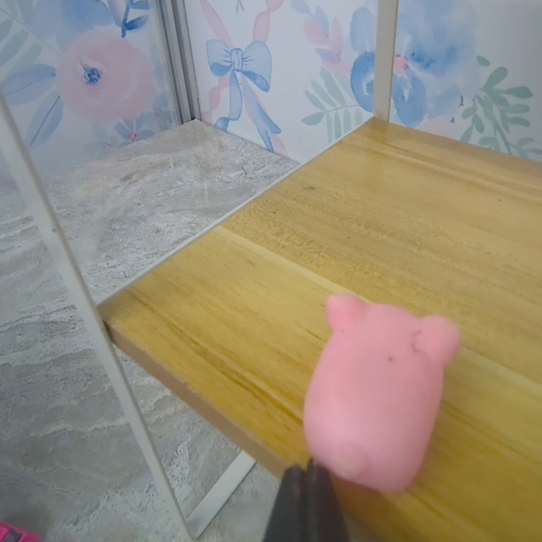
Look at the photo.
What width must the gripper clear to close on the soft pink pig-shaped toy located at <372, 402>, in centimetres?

2.8 centimetres

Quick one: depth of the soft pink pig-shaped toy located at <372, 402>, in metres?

0.087 metres

